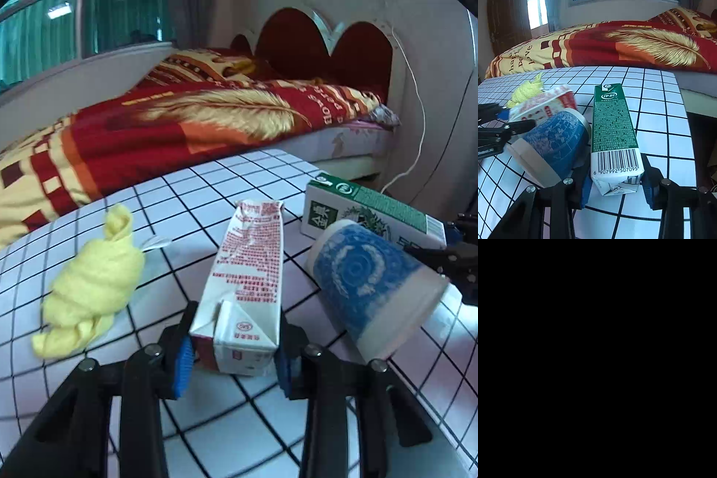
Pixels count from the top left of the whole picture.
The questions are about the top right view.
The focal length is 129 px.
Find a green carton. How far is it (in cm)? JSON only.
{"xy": [612, 125], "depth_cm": 11.9}
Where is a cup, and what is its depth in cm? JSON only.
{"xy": [553, 142], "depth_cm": 10.8}
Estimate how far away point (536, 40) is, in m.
0.410
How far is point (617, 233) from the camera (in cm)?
9.1
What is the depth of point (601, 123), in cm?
12.2
